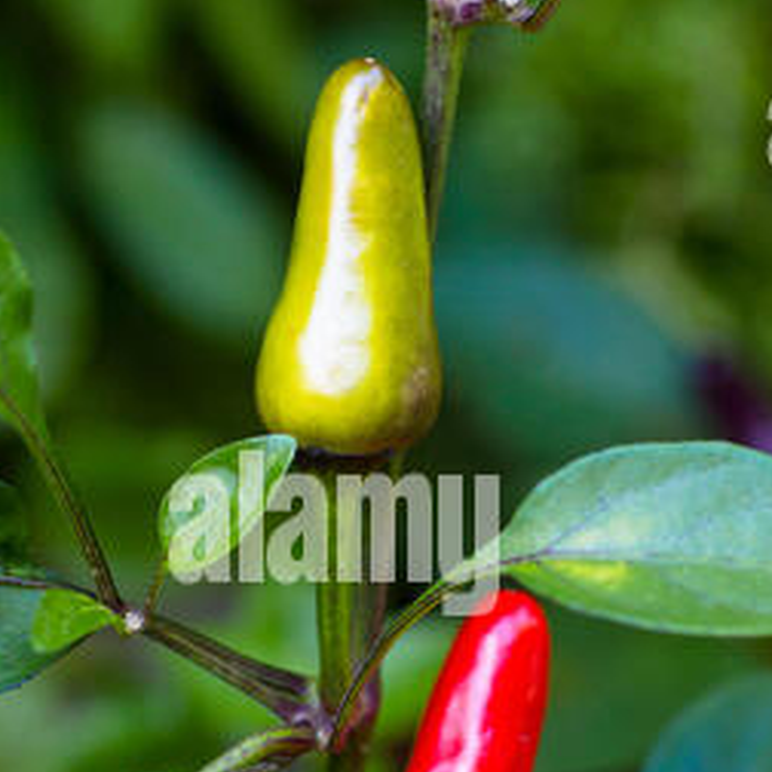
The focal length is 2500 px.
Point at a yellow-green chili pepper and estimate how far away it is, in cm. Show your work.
Location: (356, 280)
Opposite edges: (344, 454), (369, 62)
Size in pixels = √((369 - 344)² + (454 - 62)²) = 393 px
Physical size ≈ 3.2 cm
Depth = focal length × physical size / size in pixels = 2500 × 3.2 / 393 = 20.4 cm
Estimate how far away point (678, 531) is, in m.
0.20
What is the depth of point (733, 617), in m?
0.20
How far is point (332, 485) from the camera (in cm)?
21.5
